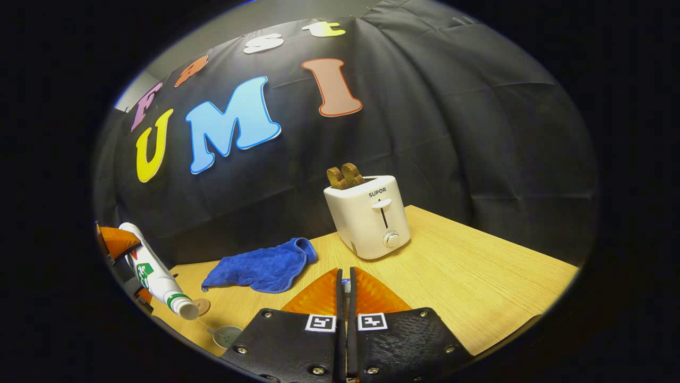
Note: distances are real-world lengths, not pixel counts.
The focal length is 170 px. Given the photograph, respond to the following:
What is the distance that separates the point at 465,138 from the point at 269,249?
2.294ft

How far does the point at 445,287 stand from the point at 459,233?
166mm

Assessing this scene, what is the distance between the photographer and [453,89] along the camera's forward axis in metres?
0.345

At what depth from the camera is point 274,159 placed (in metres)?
0.483

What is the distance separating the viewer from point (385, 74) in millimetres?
494

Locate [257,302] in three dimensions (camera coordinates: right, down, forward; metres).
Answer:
(-0.167, 0.239, 0.244)

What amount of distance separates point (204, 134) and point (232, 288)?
1.810 feet

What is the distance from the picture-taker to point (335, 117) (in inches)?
20.39

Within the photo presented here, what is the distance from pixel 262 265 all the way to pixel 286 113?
51.7 centimetres

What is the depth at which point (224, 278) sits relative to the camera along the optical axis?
310 millimetres

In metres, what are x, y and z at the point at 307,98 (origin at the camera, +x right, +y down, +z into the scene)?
(-0.115, -0.381, 0.485)

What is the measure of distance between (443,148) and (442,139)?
0.035 metres

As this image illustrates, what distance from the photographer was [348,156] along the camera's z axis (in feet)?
1.789

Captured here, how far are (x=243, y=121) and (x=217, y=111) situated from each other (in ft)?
0.447

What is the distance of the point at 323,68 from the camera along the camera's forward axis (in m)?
0.482

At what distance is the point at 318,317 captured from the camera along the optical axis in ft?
0.208

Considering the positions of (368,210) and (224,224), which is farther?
(224,224)

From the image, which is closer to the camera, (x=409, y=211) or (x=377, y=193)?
(x=377, y=193)

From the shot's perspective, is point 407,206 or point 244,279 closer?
point 244,279

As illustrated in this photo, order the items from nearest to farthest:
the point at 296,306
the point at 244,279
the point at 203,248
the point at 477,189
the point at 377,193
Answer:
the point at 296,306
the point at 377,193
the point at 244,279
the point at 477,189
the point at 203,248

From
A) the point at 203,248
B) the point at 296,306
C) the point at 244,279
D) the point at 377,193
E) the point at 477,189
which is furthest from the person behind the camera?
the point at 203,248

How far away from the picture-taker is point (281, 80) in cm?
45.1

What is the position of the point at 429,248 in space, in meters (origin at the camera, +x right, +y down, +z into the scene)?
(0.174, 0.116, 0.286)
